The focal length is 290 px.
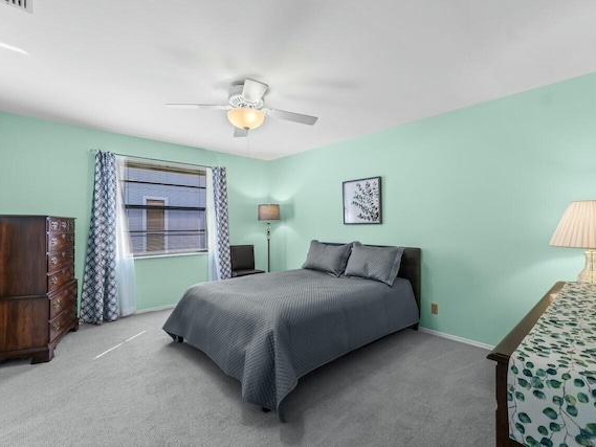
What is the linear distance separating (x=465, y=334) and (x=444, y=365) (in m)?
0.69

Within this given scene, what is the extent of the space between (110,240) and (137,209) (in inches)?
21.7

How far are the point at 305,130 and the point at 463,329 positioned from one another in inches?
115

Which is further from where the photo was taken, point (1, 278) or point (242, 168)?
point (242, 168)

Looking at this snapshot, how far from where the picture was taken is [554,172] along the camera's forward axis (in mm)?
2459

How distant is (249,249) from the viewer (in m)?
5.02

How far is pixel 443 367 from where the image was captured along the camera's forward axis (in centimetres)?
248

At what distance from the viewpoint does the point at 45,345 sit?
268 centimetres

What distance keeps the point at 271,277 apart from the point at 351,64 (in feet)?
7.48

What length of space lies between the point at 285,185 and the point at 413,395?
12.5 feet

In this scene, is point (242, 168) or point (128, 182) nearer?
point (128, 182)

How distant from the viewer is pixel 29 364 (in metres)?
2.62

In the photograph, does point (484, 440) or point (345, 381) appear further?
point (345, 381)

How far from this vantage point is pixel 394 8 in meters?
1.64

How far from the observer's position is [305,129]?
146 inches

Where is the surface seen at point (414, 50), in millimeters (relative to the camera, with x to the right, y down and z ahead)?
(813, -1207, 2023)

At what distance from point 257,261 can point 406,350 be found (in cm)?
318

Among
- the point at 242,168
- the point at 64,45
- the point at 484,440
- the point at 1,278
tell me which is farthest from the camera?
the point at 242,168

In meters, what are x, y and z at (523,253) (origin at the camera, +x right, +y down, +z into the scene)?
(2.06, 0.28, 2.62)

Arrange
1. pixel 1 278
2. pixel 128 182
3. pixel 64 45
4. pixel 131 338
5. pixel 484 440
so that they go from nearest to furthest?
1. pixel 484 440
2. pixel 64 45
3. pixel 1 278
4. pixel 131 338
5. pixel 128 182

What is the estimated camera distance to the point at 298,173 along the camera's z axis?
16.3ft

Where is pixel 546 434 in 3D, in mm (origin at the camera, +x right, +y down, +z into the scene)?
(659, 561, 761)

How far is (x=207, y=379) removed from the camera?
2.36 m
